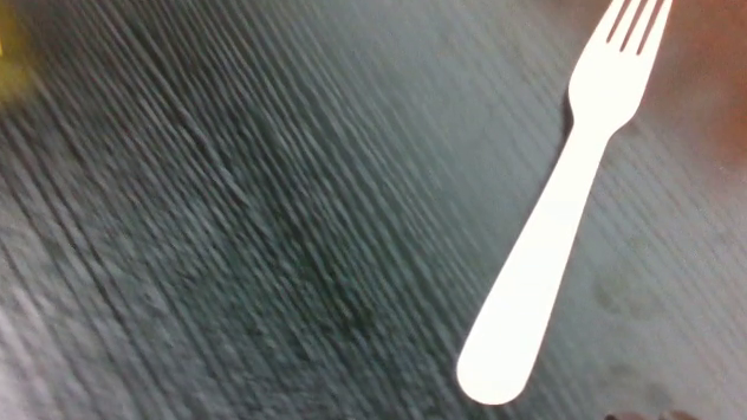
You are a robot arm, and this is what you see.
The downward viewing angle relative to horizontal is 74°.
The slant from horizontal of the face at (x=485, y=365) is 1°.
